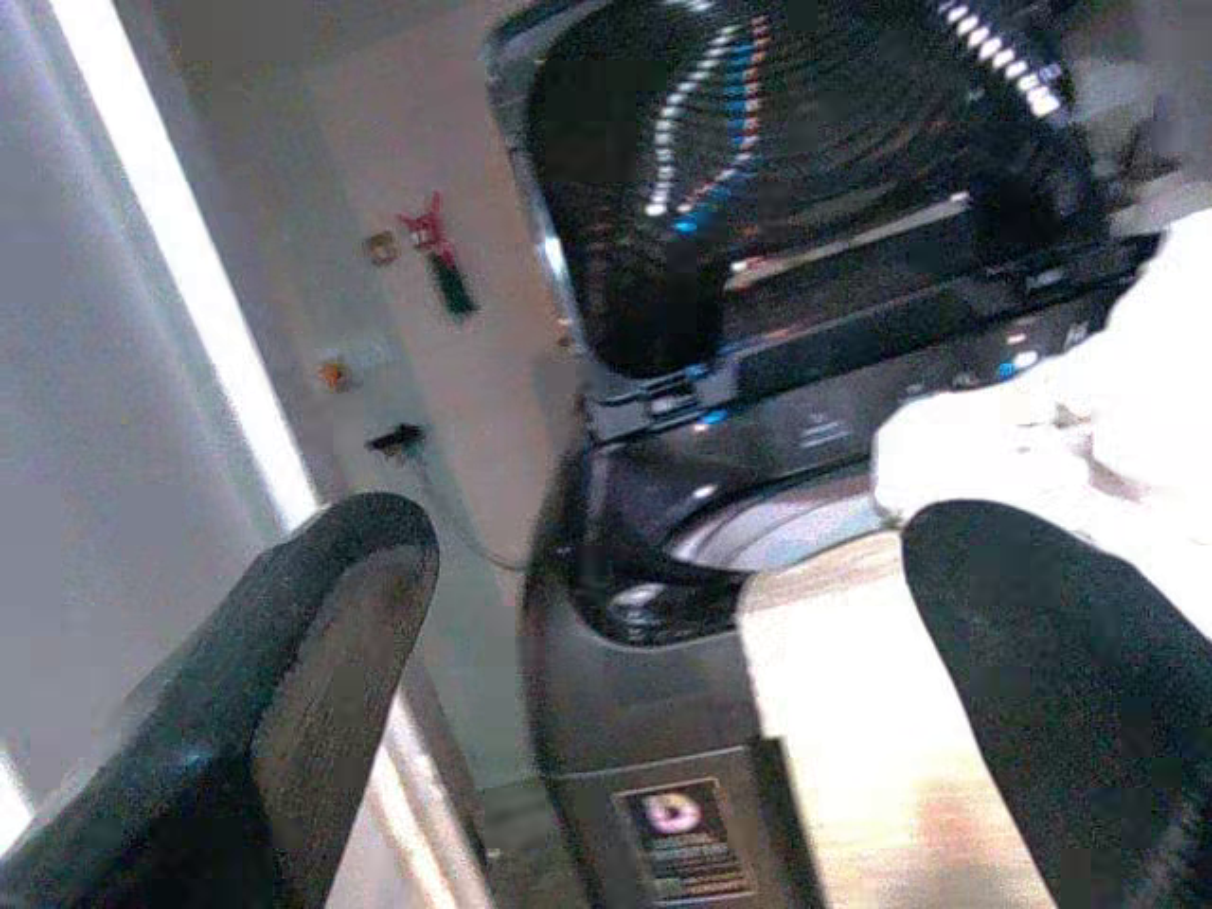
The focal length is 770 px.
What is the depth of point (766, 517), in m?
0.764
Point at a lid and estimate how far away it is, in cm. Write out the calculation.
Position in the image: (747, 171)
Endpoints: (537, 233), (1065, 70)
Span in pixels = √((1065 - 537)² + (233 - 70)²) = 553 px
True span ≈ 46.6 cm
Distance from the camera = focal length · true span / span in pixels = 770 · 46.6 / 553 = 64.9 cm
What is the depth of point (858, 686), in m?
0.331
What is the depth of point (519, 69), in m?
0.726
